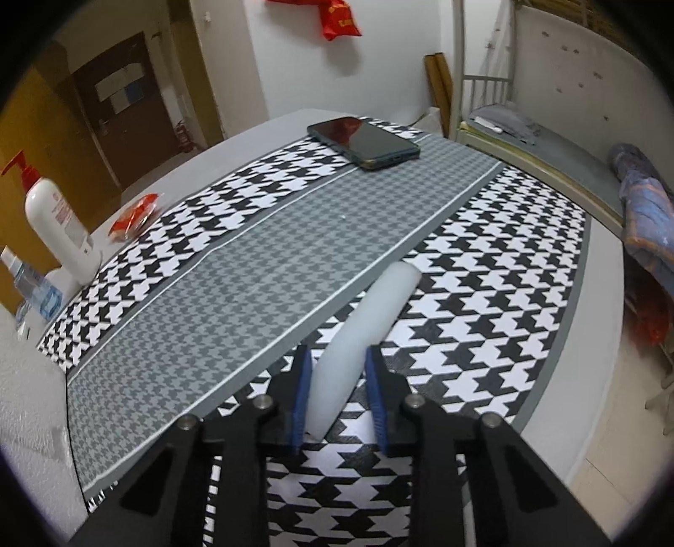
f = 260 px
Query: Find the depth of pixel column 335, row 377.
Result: 116 millimetres
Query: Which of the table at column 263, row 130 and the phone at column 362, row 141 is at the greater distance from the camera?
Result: the table
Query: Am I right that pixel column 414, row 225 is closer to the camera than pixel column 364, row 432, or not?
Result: no
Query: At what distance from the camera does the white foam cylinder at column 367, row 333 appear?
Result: 128 millimetres
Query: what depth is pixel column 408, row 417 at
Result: 72 millimetres
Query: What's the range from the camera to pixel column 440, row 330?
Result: 136 millimetres
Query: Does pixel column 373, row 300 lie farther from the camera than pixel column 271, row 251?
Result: no
